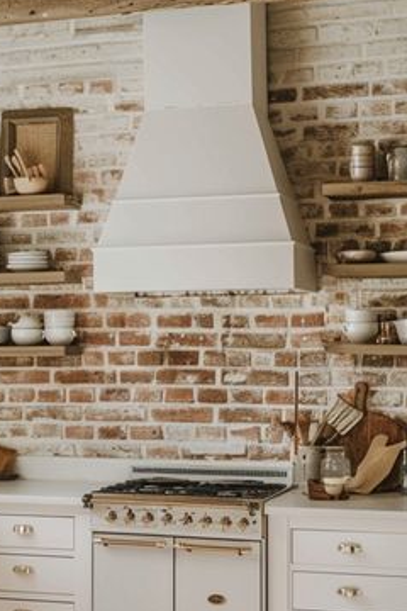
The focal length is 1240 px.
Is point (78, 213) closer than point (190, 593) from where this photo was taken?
No

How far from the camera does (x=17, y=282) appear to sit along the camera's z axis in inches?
215

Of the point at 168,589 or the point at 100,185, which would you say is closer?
the point at 168,589

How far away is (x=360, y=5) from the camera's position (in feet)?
17.2

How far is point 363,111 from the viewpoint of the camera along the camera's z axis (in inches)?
206

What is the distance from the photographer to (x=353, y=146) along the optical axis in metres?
5.11

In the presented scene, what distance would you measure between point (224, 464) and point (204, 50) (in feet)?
5.63

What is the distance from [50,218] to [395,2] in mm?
1725

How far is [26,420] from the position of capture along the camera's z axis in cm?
558

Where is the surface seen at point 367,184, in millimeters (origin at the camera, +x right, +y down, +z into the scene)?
(642, -474, 5001)

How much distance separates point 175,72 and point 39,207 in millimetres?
832

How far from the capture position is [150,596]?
15.4 feet

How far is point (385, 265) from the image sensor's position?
4.99 m

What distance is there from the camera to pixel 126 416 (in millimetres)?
5433

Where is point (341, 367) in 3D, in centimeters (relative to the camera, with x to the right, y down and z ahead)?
(57, 26, 519)

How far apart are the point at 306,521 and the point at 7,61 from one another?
2519 mm

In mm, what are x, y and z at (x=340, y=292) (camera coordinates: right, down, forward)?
(566, -50, 5233)

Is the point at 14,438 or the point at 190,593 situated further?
the point at 14,438

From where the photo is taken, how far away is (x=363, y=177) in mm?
5066

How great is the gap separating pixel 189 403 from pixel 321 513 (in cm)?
101

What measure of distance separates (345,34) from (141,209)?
111cm
